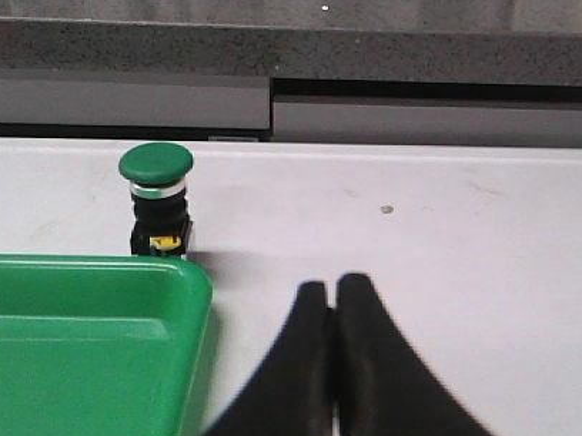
Input: Sideways adjustment for the green tray located at 36,375?
[A] left by 144 mm
[B] right by 144 mm
Output: A
Input: How far does the TCP still need to travel forward to reach the level of the green tray located at 36,375?
[A] 97 mm
[B] 179 mm
Output: B
